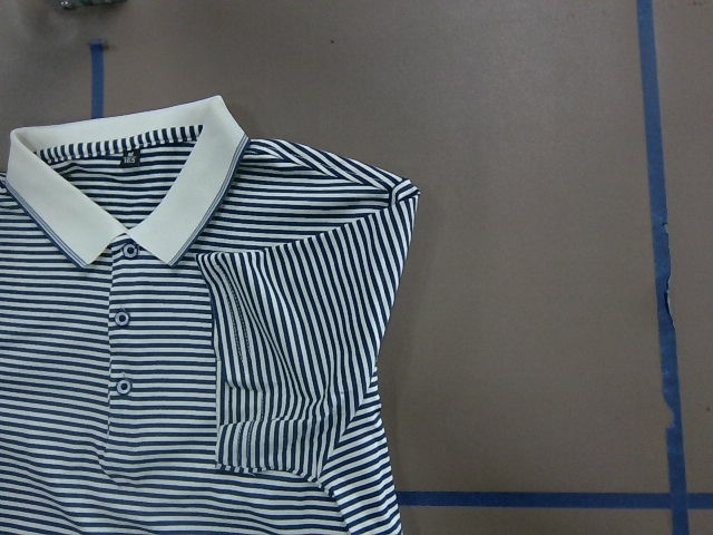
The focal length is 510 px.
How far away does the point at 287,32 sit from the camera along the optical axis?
1.258ft

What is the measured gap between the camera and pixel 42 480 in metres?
0.375

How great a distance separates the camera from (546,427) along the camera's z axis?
13.33 inches

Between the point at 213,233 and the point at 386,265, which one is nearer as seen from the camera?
the point at 386,265

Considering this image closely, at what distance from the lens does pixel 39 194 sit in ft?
1.264

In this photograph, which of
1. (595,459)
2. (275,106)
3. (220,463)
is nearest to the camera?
(595,459)

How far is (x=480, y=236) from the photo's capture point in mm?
354

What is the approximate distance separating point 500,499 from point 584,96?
0.277 metres

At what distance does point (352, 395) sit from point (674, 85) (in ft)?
0.978

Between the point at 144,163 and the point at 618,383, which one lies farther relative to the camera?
the point at 144,163

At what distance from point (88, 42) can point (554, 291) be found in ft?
1.306

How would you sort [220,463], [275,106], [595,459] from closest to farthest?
[595,459] → [220,463] → [275,106]

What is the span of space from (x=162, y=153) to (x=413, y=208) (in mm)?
191

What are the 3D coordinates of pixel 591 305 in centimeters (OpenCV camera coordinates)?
(15.4, 2.7, 34.1)

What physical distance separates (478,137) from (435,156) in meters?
0.032

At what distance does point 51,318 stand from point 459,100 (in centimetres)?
34.0

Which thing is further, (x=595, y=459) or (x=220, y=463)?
(x=220, y=463)

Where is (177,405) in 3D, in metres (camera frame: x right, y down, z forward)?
(-0.129, 0.100, 0.369)

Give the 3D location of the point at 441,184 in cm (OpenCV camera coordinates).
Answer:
(5.9, -5.7, 36.1)

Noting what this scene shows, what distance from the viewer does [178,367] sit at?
371 millimetres

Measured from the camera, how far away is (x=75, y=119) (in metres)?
0.402

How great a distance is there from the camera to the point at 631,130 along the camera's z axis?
0.345 meters

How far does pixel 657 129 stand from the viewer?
1.125 ft
